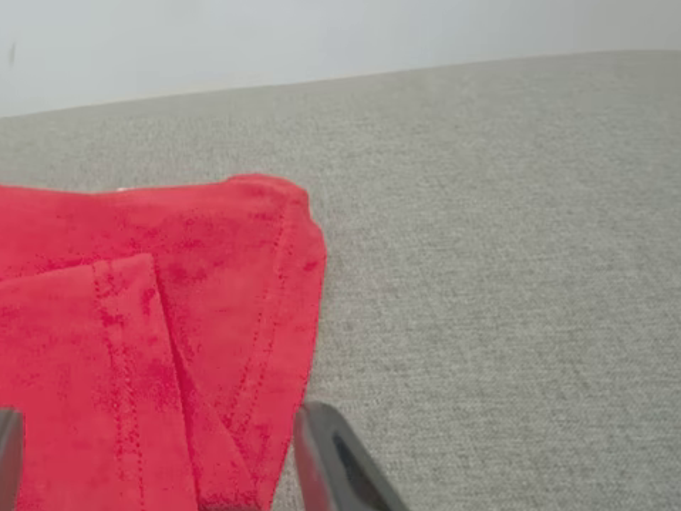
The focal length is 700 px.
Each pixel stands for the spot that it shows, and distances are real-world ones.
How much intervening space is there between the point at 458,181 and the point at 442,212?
0.029 m

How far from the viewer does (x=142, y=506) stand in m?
0.149

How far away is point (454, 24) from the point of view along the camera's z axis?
2.053 feet

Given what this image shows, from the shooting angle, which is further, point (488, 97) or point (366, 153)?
point (488, 97)

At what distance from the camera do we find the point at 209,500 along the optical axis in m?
0.160

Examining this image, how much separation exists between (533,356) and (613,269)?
55 mm

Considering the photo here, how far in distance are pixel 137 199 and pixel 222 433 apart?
0.099 m

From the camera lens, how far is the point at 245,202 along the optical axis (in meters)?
0.241

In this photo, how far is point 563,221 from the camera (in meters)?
0.277

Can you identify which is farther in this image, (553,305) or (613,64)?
(613,64)

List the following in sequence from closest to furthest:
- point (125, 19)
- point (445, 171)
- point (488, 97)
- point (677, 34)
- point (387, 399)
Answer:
point (387, 399)
point (445, 171)
point (488, 97)
point (125, 19)
point (677, 34)

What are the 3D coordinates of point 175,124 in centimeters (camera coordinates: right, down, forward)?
(-8.5, -6.8, 37.4)

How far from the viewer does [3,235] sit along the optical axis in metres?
0.219

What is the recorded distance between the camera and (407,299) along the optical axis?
23.2 cm

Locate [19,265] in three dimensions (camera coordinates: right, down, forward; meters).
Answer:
(-0.100, 0.001, 0.210)

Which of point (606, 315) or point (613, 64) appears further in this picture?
point (613, 64)

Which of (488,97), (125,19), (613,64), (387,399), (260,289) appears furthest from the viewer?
(125,19)

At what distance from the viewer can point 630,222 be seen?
27.7cm

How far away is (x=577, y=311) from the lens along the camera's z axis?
0.231 meters

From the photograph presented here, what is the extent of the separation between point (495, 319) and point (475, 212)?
0.213 feet

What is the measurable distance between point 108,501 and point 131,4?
508 mm

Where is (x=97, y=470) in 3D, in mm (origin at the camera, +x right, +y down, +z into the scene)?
(-56, 50, 153)
